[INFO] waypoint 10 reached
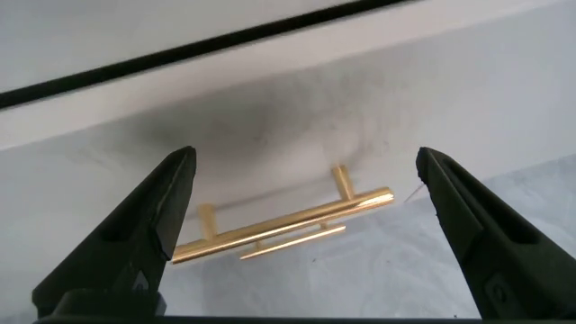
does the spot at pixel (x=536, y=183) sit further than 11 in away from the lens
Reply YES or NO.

YES

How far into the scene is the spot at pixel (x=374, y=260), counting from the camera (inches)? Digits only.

25.1

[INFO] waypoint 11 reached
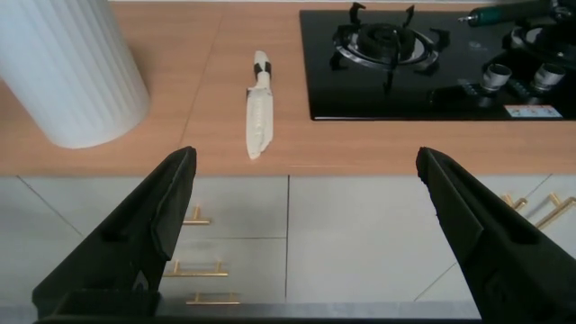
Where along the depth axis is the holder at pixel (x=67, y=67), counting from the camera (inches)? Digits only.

13.3

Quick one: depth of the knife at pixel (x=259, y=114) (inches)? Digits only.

18.2

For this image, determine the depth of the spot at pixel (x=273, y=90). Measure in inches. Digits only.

21.0

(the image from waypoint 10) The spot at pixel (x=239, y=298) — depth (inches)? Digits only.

25.4

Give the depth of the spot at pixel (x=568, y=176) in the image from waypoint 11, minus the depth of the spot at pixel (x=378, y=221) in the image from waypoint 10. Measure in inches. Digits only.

-8.5

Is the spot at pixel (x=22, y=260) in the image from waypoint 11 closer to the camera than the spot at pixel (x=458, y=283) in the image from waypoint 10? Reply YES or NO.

NO

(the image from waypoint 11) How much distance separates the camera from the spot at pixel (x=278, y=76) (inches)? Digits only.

22.1

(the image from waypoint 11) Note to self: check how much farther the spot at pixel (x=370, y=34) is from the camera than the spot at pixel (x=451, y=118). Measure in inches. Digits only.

6.4

